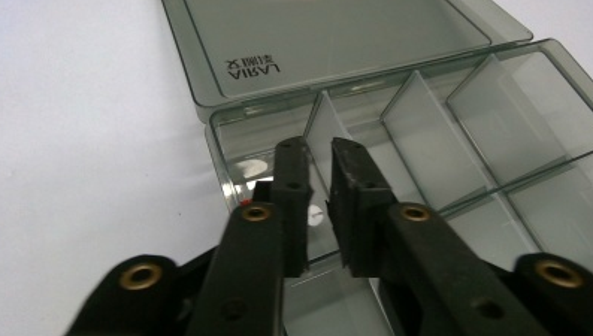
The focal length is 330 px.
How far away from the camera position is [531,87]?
19.4 centimetres

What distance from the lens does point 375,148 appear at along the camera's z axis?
0.579 ft

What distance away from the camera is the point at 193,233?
0.143 meters

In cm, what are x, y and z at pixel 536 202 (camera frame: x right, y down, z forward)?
(12.2, 1.7, 16.3)

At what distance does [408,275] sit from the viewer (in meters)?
0.064

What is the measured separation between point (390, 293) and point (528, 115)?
132 millimetres

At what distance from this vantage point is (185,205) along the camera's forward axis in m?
0.148

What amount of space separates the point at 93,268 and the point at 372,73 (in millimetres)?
145

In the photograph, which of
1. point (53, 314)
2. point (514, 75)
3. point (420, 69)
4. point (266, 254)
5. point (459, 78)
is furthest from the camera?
point (514, 75)

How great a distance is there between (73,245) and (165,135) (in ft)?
0.203

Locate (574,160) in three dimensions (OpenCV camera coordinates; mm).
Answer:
(123, -3, 141)

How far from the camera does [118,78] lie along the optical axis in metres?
0.170

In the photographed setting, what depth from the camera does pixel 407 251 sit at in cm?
6.5

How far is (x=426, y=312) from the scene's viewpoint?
5.7 cm

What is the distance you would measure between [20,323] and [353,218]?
130mm

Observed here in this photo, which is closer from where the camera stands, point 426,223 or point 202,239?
point 426,223

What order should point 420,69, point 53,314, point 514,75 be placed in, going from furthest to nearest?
point 514,75 > point 420,69 > point 53,314

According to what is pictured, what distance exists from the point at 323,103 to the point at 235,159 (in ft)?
0.171

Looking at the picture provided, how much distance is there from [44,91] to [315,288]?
163 millimetres

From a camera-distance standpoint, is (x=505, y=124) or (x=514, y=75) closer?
(x=505, y=124)

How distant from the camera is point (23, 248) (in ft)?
0.426

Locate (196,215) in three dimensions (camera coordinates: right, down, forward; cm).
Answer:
(-4.5, 2.2, 14.7)
